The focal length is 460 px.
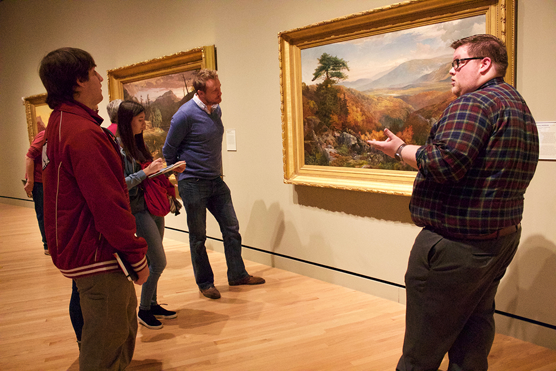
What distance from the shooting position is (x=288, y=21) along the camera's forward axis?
5000 millimetres

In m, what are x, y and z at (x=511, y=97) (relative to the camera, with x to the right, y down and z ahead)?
(1.11, -0.42, 2.19)

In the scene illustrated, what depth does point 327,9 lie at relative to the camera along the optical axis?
15.0ft

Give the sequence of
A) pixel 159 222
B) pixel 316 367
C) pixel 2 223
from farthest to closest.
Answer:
pixel 2 223 → pixel 159 222 → pixel 316 367

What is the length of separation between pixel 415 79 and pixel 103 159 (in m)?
2.86

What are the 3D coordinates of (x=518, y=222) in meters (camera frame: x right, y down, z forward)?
(1.19, 0.18, 2.27)

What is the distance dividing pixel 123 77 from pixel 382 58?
205 inches

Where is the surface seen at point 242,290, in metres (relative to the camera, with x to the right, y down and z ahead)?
(-0.37, 1.10, 4.81)

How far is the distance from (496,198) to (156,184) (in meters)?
2.48

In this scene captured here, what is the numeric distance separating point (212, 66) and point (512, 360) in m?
4.68

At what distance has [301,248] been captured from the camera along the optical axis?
17.1 ft

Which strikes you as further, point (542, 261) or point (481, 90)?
point (542, 261)

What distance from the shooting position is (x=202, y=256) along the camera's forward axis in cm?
464

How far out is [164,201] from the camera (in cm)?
364

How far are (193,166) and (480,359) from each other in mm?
3085

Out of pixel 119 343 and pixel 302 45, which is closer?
pixel 119 343

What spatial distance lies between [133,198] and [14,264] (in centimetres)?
371

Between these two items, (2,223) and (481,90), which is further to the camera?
(2,223)

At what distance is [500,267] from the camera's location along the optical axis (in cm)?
234

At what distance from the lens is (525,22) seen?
10.8 ft

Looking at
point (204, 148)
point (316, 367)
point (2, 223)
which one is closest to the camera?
point (316, 367)

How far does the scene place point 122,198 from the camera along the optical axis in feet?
7.16

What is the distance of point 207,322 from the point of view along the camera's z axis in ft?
13.2
